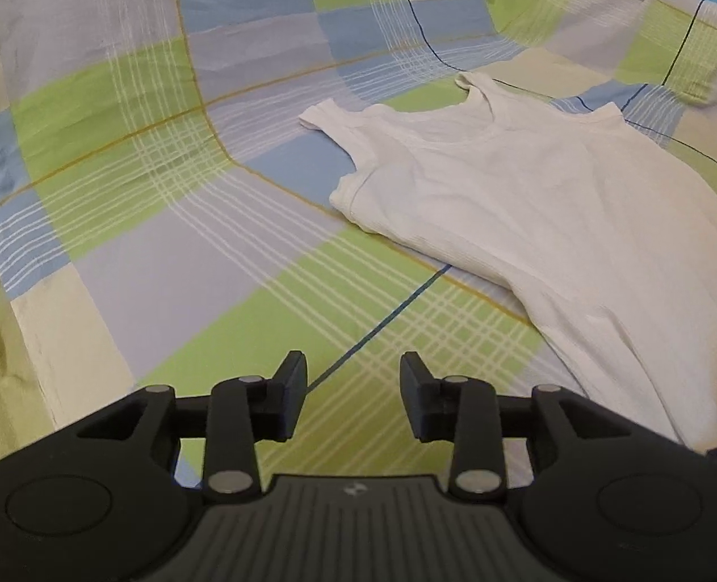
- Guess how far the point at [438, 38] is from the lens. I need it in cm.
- Approx. 51.3 cm
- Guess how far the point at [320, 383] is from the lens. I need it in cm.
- Approx. 19.1 cm
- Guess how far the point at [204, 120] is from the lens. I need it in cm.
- Approx. 33.4 cm
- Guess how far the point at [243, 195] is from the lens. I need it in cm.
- Approx. 30.7 cm
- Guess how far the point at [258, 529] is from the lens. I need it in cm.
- Approx. 5.0 cm
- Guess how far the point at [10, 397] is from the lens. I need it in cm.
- Approx. 19.8 cm
